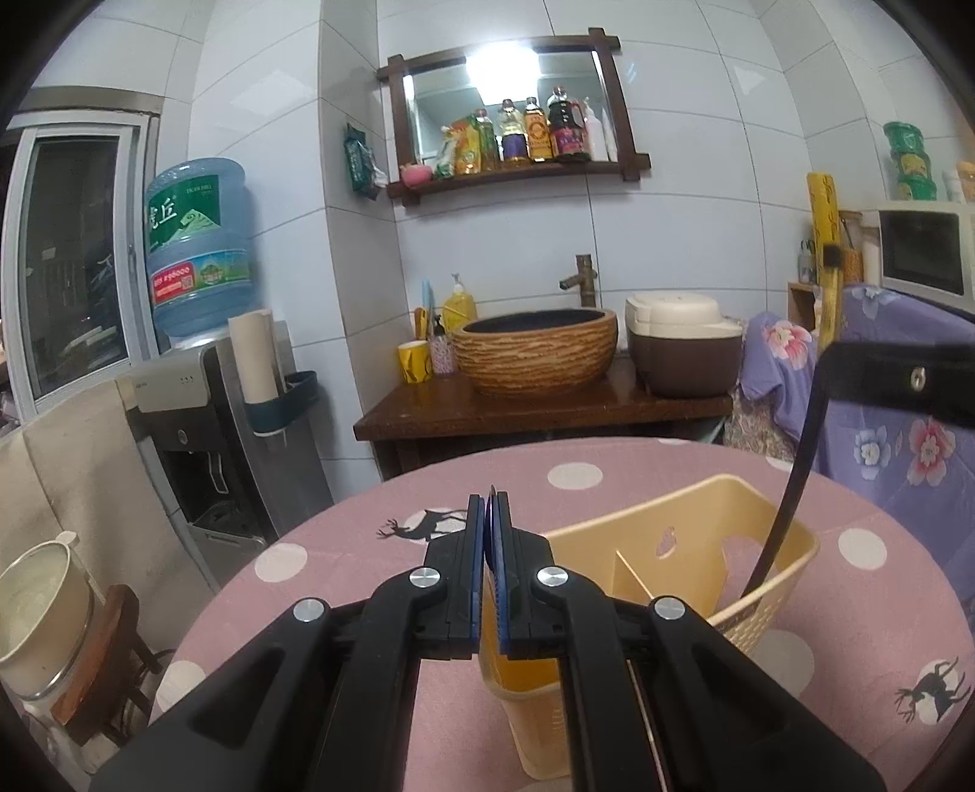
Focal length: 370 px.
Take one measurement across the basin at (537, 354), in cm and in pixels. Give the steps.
Real span: about 35.1 cm
Edge pixels: (455, 360), (615, 346)
Apparent span = sqrt((615 - 455)^2 + (360 - 346)^2) = 161 px
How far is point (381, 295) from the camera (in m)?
0.954
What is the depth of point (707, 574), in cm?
17.4
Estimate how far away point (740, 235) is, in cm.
89.9
